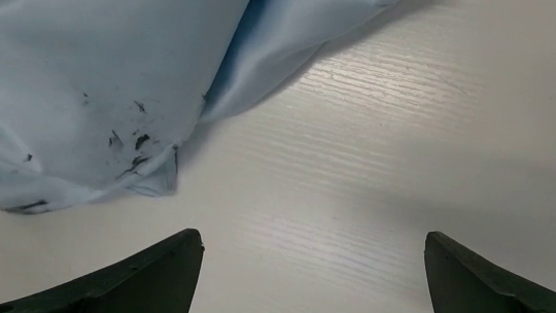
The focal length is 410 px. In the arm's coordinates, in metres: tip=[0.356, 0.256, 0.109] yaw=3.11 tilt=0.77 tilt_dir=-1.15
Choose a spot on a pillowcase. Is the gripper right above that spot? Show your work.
Pillowcase: pixel (144, 57)
Going straight down, the gripper lands at: (378, 193)
Gap right in the picture ≈ -0.104 m
Gap up in the picture ≈ 0.073 m
Picture right, in the arm's axes = (cos(yaw), sin(yaw)) = (cos(3.11), sin(3.11)) = (-1.000, 0.032)
Picture up, in the arm's axes = (-sin(yaw), cos(yaw)) = (-0.032, -1.000)
Move = gap right * picture right + gap up * picture up = -0.104 * (-1.000, 0.032) + 0.073 * (-0.032, -1.000) = (0.102, -0.076) m
New position = tip + move = (0.356, 0.256) + (0.102, -0.076) = (0.458, 0.180) m
Length of the move = sqrt(0.102^2 + (-0.076)^2) = 0.127 m
Lined up (within 0.02 m)? 0.127 >= 0.02, so no
